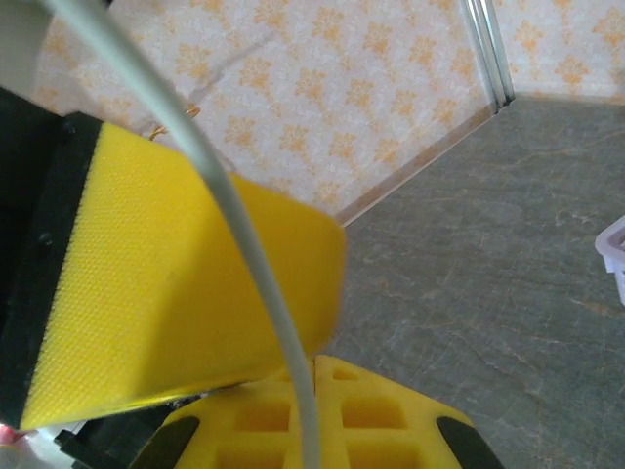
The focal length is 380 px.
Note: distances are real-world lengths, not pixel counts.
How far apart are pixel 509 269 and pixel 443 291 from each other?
0.08m

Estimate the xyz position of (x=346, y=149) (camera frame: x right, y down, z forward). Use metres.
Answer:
(0.055, -0.152, 0.705)

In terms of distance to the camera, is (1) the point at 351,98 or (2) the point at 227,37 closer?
(2) the point at 227,37

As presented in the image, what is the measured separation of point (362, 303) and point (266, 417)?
44.2 cm

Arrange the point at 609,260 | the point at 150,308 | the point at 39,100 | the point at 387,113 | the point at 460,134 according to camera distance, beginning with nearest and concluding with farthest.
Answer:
1. the point at 150,308
2. the point at 609,260
3. the point at 39,100
4. the point at 387,113
5. the point at 460,134

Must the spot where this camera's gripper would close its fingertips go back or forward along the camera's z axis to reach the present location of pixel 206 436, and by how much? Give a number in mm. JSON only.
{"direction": "back", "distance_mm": 35}

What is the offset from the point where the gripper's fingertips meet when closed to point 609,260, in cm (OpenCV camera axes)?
(23.4, -1.2, 20.9)

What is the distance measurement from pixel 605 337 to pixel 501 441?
0.13 meters

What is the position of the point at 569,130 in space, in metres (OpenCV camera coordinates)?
(0.373, -0.149, 0.557)

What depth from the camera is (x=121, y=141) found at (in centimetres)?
5.4

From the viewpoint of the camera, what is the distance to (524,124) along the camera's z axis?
0.63 meters

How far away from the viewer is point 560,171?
50.2cm

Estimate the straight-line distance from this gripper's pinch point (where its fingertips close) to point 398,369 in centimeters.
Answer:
34.1

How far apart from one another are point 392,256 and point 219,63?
0.39 metres

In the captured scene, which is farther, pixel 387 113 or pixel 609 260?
pixel 387 113

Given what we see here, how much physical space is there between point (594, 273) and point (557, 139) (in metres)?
0.27

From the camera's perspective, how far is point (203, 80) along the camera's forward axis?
58.5 cm

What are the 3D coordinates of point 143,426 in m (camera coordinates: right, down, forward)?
(-0.171, 0.192, 0.373)

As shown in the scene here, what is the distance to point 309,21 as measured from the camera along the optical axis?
602mm

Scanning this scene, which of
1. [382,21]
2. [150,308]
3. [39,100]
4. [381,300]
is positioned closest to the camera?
[150,308]

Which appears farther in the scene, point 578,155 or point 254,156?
point 254,156

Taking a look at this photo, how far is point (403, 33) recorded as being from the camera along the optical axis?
0.66m

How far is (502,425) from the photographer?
12.40 inches

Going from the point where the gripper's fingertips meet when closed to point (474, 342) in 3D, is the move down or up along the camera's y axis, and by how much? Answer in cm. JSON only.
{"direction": "down", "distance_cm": 7.7}

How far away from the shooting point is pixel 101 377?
0.170ft

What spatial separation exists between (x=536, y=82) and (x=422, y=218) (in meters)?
0.36

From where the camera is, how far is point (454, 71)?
0.72 meters
